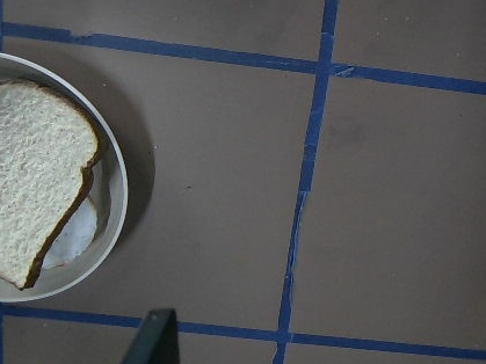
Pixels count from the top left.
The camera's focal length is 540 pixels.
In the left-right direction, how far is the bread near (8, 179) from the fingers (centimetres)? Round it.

Left: 23 centimetres.

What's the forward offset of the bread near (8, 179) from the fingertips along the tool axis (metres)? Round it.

0.24 metres.

